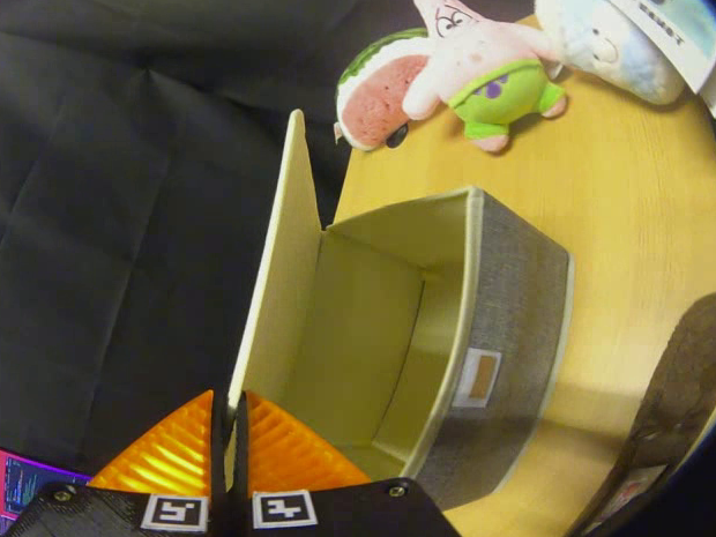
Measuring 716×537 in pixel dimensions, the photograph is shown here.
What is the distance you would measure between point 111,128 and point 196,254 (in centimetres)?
48.2

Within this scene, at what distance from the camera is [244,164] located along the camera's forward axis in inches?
39.88

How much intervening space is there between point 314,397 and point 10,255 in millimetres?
869

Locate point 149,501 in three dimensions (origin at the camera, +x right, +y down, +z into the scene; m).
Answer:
(-0.040, 0.062, 0.060)

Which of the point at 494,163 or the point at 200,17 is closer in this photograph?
the point at 494,163

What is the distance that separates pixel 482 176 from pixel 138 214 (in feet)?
2.694

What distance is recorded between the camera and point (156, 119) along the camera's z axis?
2.880 feet

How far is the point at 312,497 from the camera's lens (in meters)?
0.074

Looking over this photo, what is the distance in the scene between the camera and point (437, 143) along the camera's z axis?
55.5 cm

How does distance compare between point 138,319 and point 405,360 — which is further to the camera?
point 138,319

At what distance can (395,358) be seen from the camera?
1.341 feet

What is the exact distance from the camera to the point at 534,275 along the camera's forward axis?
0.802 ft

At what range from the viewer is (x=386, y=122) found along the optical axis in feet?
1.890

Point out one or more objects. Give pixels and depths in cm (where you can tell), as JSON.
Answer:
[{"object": "wooden table", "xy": [639, 191]}, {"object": "dark shoe", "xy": [685, 387]}, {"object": "watermelon slice", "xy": [380, 92], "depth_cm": 51.6}, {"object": "grey fabric storage box", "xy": [513, 318], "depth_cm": 22.5}]

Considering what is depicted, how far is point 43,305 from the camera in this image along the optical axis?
2.259 feet

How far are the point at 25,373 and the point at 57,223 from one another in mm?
469

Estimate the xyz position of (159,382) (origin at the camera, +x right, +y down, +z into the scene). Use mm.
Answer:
(-488, 357, 848)

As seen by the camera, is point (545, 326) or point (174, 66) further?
point (174, 66)
